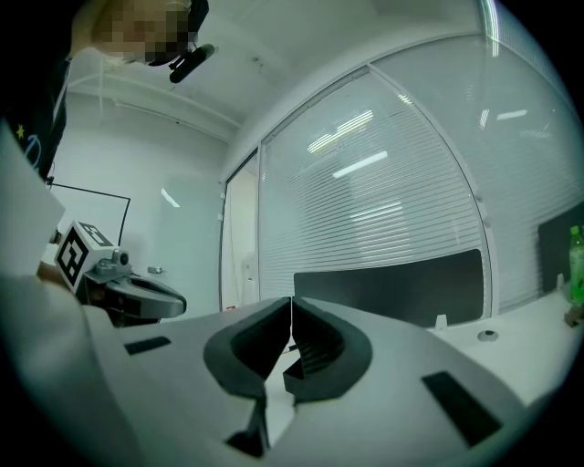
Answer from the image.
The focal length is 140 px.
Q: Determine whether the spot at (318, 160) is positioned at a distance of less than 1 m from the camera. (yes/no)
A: Yes
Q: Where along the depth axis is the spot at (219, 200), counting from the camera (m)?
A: 1.86 m
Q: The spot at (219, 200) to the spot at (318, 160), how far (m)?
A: 1.61 m
